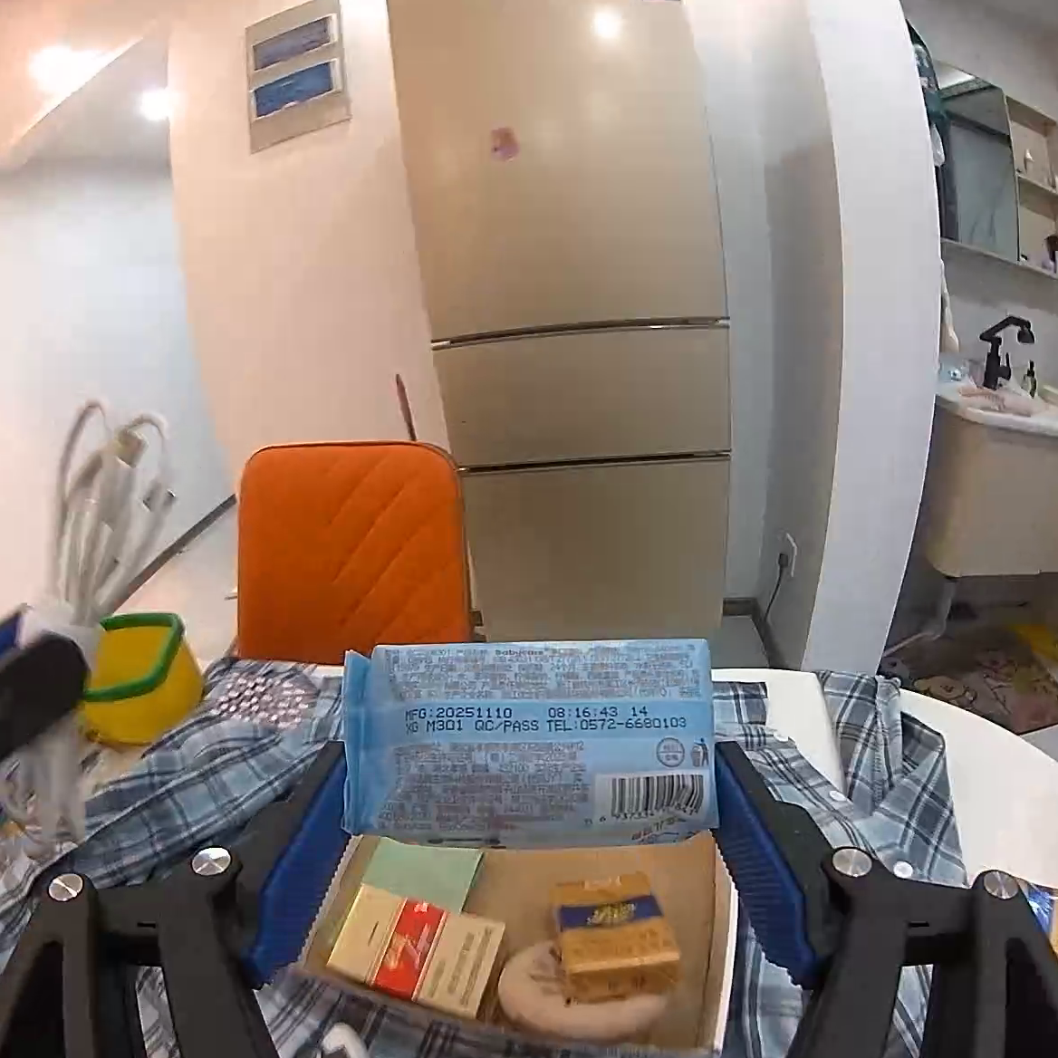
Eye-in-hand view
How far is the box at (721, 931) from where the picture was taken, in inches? 10 in
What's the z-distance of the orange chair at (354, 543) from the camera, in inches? 22 in
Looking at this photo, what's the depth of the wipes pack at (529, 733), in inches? 4 in
